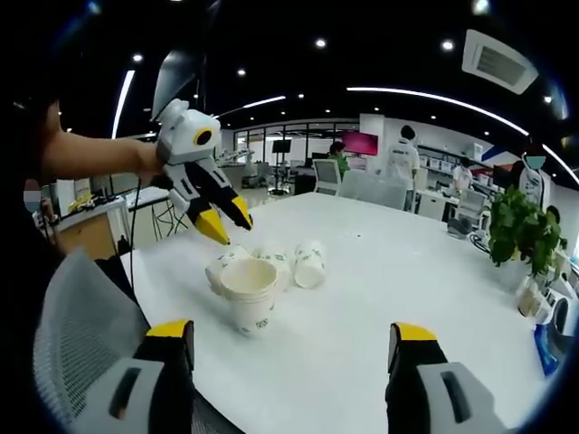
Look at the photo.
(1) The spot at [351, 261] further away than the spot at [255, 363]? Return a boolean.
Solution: true
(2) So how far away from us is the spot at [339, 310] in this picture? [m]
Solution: 0.304
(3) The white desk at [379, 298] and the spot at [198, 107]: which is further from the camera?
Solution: spot at [198, 107]
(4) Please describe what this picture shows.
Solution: A fisheye view shows a hand-held gripper with yellow tips near several objects on a white table, with people and office furniture in the background.
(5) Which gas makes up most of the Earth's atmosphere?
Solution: Nitrogen makes up most of the Earth's atmosphere.
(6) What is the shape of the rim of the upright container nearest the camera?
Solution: The rim is round.
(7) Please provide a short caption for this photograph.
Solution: Gripper above paper cups in an office
